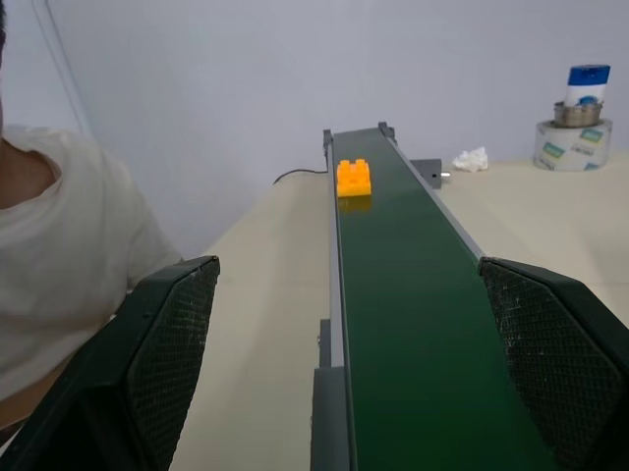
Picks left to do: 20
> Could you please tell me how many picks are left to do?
There are 20 picks left to do.
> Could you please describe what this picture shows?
A small orange-yellow toy brick sits on a green conveyor belt on a pale table, with dark gripper fingers at the edges of the view and a person in a white shirt at the left.
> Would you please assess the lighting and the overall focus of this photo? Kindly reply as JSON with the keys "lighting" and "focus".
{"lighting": "even indoor light", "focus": "slightly soft"}
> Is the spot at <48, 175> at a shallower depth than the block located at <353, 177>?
no
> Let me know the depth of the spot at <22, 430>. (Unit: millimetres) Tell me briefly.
53 millimeters, roughly.
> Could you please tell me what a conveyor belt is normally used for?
It is normally used to carry items from one place to another.
